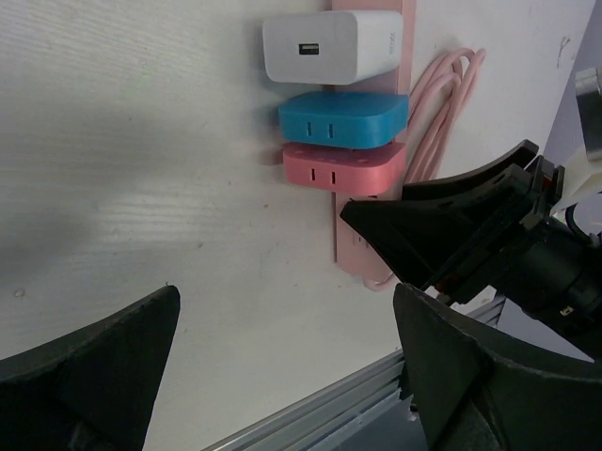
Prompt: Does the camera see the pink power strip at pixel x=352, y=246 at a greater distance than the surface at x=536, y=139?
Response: No

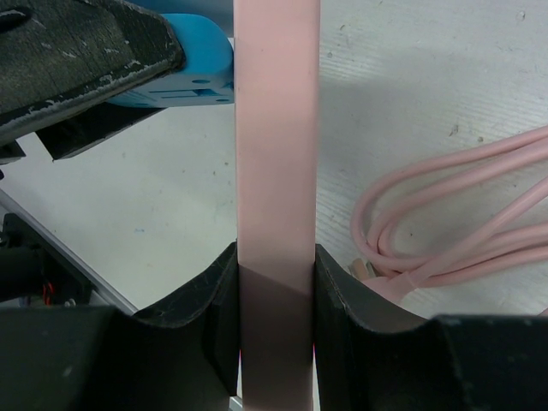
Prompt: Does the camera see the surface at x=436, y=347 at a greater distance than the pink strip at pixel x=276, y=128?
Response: No

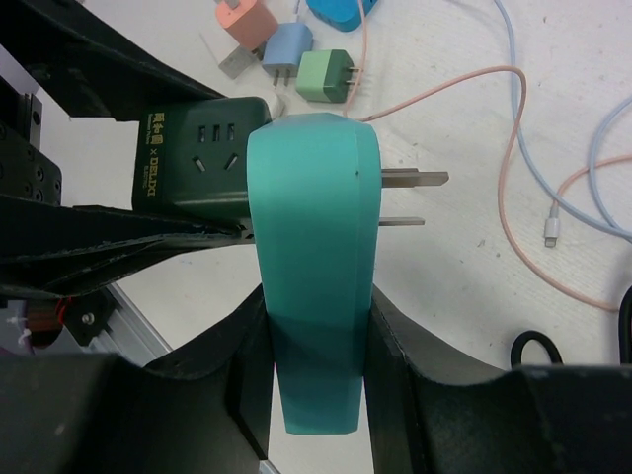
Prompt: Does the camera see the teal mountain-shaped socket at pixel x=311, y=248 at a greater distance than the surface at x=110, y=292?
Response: No

